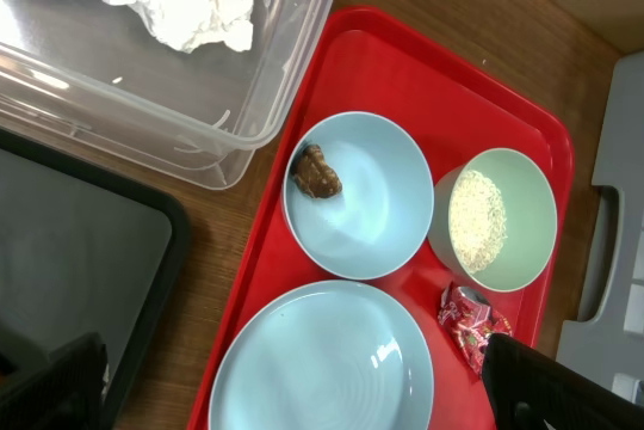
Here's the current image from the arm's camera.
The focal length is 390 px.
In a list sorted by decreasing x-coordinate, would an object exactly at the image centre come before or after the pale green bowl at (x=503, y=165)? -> After.
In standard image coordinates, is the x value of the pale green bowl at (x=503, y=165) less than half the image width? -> No.
